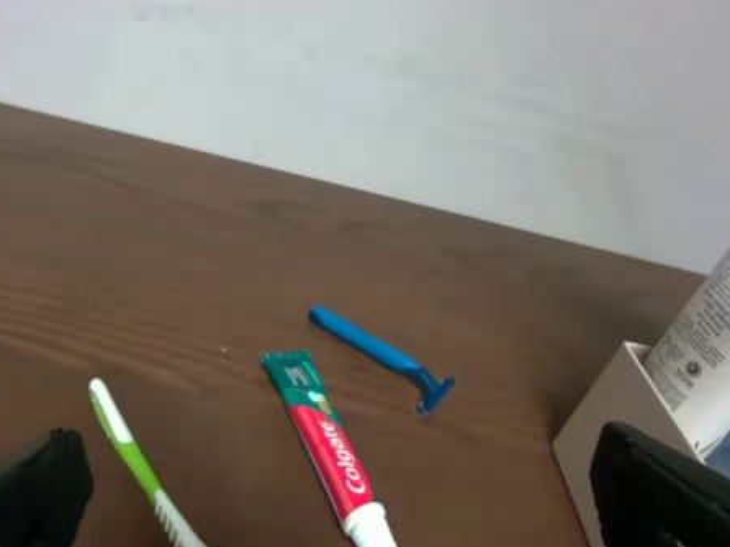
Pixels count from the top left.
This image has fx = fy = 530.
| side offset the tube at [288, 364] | Left by 2.5 cm |
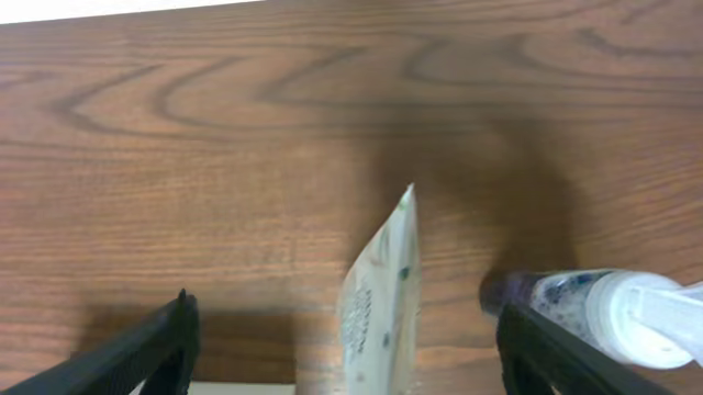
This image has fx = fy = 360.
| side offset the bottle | Right by 12.4 cm |
